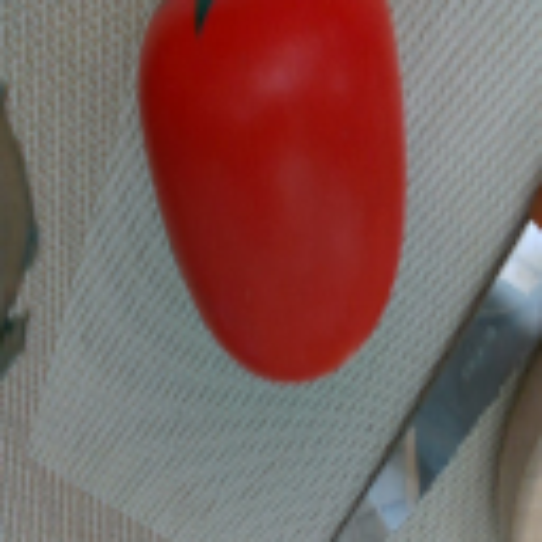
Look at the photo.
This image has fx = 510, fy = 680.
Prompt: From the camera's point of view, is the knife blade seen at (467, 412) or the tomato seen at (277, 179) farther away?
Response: The knife blade

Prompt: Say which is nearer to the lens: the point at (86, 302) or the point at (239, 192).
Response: The point at (239, 192)

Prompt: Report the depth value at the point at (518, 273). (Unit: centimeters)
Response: Approx. 12.6 centimeters

